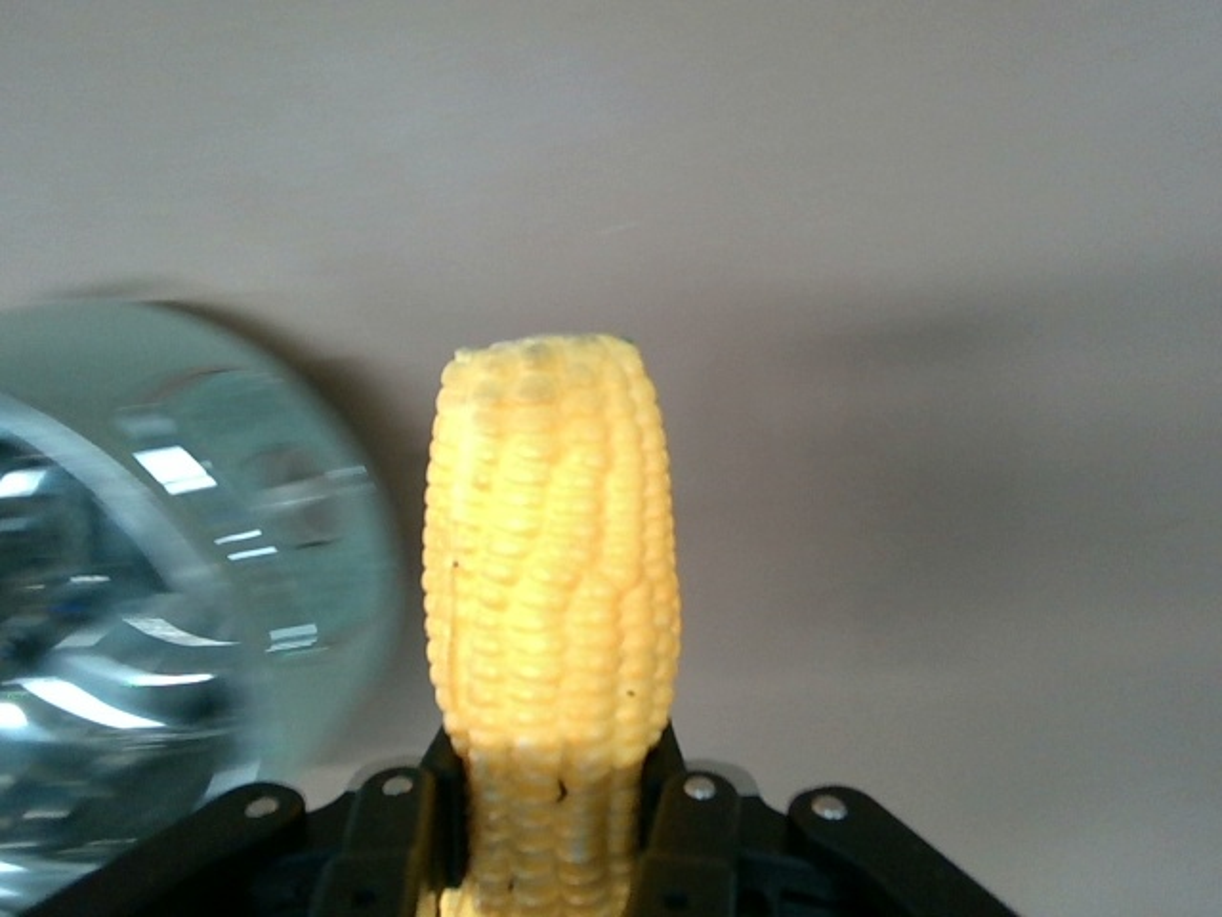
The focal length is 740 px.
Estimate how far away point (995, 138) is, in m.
0.294
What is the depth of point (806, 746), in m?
0.399
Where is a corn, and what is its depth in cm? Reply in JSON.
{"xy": [548, 526], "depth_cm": 12.0}
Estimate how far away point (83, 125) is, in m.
0.329
